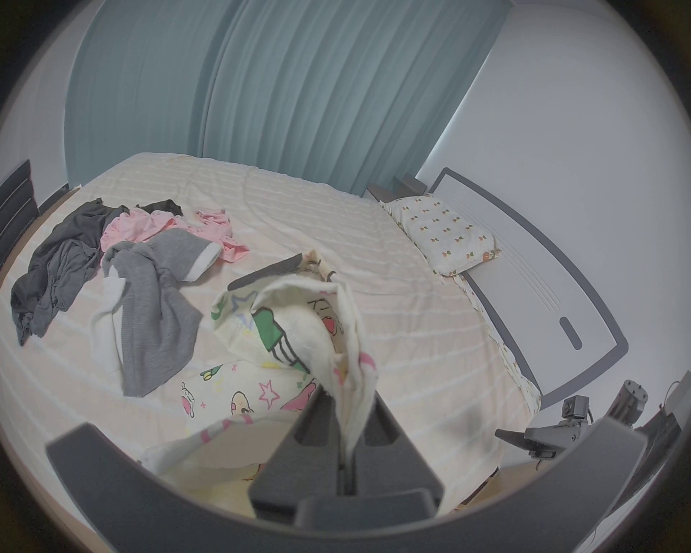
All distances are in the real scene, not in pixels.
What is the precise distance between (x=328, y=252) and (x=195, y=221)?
0.41m

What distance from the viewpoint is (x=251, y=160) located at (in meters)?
1.11

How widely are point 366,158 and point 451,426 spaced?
1637mm

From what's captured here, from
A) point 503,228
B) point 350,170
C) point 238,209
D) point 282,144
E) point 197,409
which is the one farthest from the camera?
point 350,170

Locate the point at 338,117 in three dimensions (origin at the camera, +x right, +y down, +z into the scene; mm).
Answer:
(-37, -1080, 1033)

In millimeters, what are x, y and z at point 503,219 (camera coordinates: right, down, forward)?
(831, -298, 765)

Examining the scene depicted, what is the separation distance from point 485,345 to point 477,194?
34.13 inches

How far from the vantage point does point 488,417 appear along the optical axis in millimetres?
360

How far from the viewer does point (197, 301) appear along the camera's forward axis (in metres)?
0.31

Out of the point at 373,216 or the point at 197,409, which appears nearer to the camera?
the point at 197,409

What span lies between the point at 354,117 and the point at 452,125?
793mm

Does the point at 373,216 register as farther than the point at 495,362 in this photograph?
Yes

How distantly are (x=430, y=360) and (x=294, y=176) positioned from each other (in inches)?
55.79

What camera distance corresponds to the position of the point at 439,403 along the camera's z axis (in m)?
0.36

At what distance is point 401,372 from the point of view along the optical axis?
38.4 centimetres

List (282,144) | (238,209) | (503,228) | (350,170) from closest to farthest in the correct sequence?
(238,209)
(503,228)
(282,144)
(350,170)

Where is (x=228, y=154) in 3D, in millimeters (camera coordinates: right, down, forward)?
(-813, -852, 1034)

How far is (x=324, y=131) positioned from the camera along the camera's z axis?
1085 millimetres

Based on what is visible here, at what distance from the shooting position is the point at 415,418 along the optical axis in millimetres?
315

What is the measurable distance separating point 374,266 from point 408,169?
1312 mm

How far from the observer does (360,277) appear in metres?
0.57

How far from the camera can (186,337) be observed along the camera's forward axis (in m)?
0.25

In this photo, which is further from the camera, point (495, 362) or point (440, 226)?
point (440, 226)
